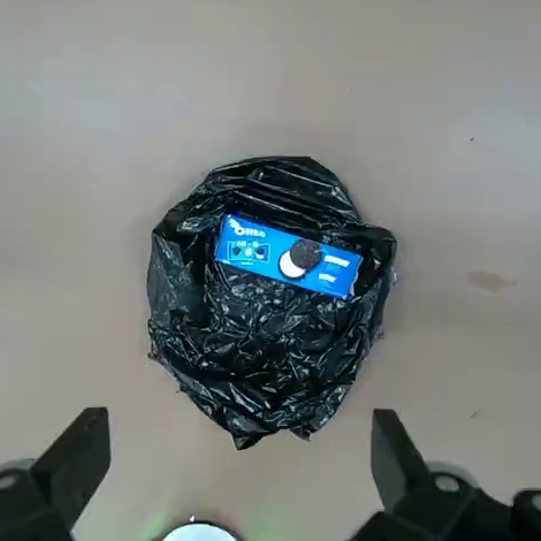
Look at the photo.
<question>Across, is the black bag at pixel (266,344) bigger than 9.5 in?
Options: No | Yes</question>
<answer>Yes</answer>
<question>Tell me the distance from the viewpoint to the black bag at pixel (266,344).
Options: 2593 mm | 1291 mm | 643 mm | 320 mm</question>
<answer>643 mm</answer>
